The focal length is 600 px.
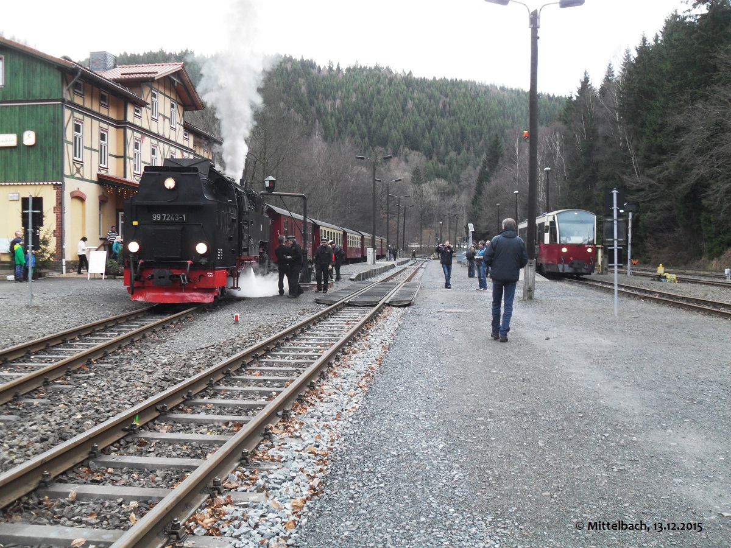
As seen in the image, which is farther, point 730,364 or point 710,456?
point 730,364

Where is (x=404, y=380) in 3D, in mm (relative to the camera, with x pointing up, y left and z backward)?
(-1266, -465, -7094)

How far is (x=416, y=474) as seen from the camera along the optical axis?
4.16 metres

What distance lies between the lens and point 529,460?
4422 mm

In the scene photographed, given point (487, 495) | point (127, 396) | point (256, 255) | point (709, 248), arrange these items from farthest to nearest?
1. point (709, 248)
2. point (256, 255)
3. point (127, 396)
4. point (487, 495)

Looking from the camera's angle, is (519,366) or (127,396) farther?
(519,366)

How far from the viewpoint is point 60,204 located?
78.9 ft

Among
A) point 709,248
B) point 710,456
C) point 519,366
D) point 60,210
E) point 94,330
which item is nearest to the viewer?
point 710,456

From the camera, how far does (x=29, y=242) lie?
13.2m

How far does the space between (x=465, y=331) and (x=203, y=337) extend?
470 centimetres

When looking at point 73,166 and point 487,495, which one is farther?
point 73,166

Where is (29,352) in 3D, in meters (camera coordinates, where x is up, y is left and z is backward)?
(-1.10, 4.73, -8.43)

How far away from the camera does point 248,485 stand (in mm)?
3879

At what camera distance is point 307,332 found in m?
10.7

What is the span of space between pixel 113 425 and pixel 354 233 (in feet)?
151

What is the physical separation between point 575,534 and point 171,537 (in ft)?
7.14

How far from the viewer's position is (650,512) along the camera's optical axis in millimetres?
3564

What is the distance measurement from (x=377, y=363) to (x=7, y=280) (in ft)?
60.2

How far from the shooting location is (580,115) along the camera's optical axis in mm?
62094

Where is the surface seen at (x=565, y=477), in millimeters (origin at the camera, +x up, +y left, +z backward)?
(-1392, -1367, -4094)

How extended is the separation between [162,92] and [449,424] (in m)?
31.6

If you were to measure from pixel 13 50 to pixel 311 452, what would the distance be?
2650 centimetres

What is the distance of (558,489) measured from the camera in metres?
3.90
